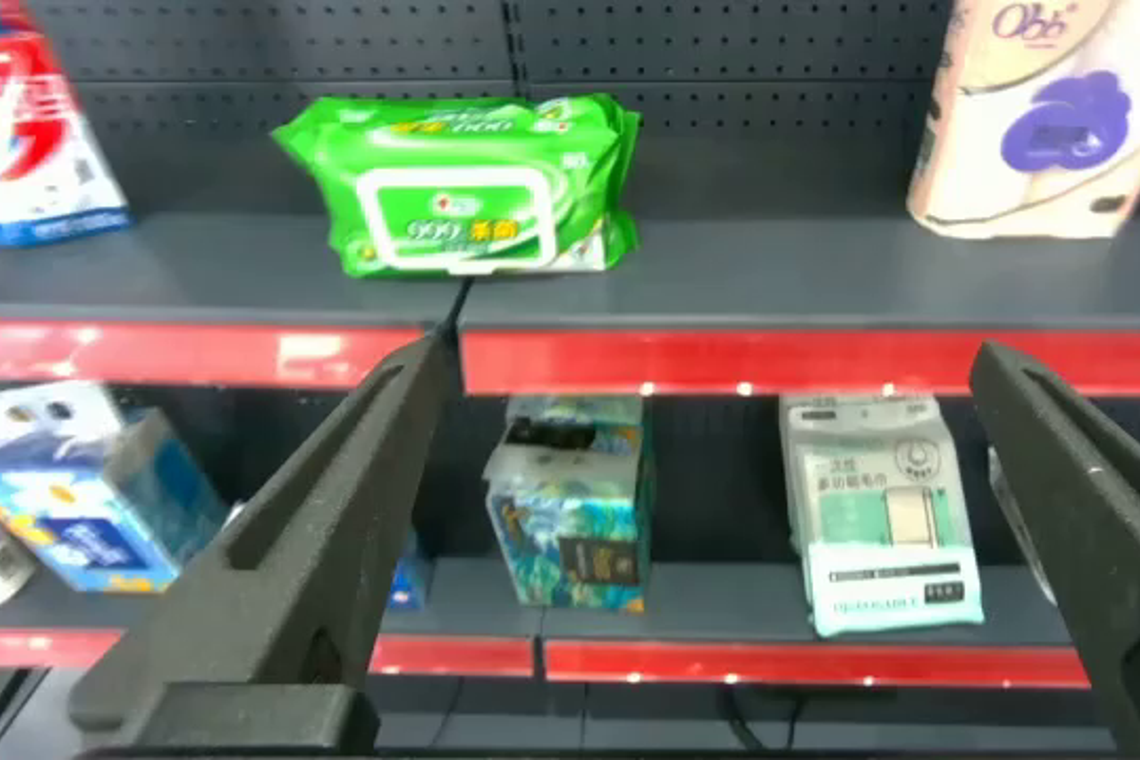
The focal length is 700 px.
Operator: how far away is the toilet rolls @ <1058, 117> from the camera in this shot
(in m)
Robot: 0.444 m
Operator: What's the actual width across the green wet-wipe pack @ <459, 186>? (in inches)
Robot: 4.4 in
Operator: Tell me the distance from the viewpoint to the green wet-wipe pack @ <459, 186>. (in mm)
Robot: 428 mm
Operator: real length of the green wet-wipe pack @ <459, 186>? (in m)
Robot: 0.193 m
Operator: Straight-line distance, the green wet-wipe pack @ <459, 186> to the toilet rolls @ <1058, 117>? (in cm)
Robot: 38.3 cm
